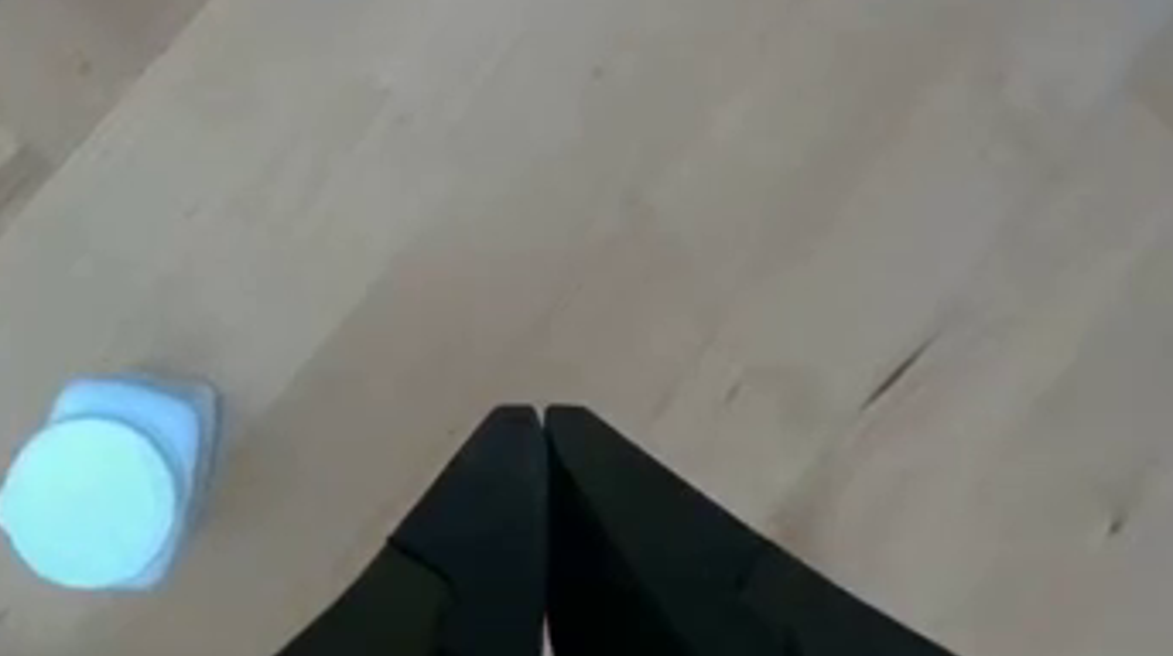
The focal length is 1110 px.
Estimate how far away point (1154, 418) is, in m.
0.362
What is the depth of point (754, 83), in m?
0.353
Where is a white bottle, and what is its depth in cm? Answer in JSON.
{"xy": [97, 500], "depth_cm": 25.1}
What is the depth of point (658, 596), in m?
0.067
